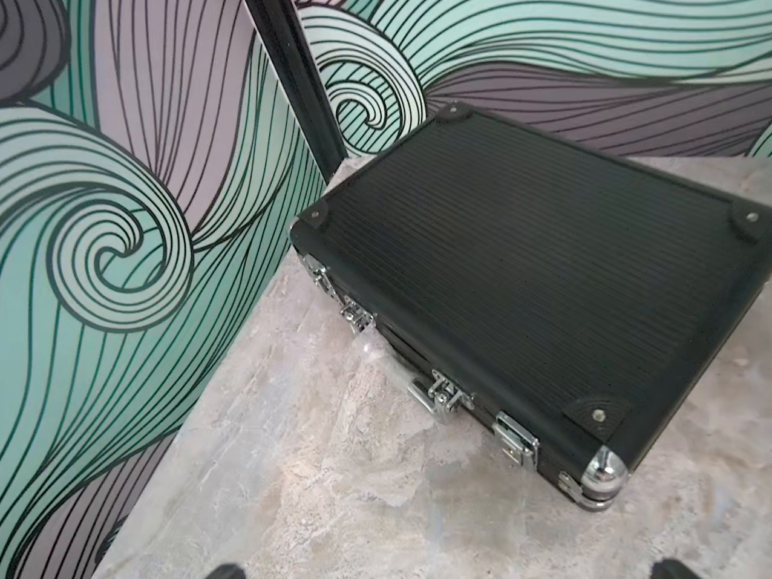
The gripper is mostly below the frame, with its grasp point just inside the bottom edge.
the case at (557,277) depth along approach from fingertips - 7 inches
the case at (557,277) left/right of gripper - Right
